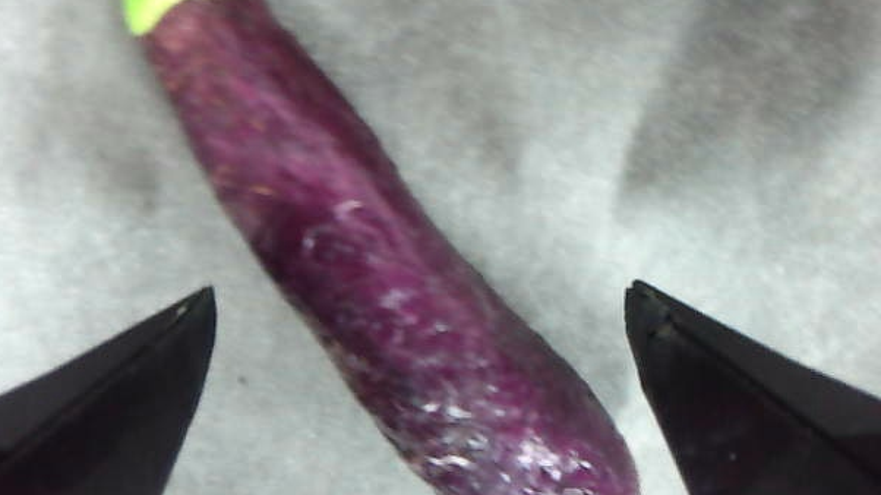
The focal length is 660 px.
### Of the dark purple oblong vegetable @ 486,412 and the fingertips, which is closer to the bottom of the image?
The dark purple oblong vegetable @ 486,412 is closer to the bottom edge than the fingertips.

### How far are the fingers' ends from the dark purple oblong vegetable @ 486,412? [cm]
2 cm from the fingertips.

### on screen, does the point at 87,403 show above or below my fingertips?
The point at 87,403 appears below the fingertips in the shot.

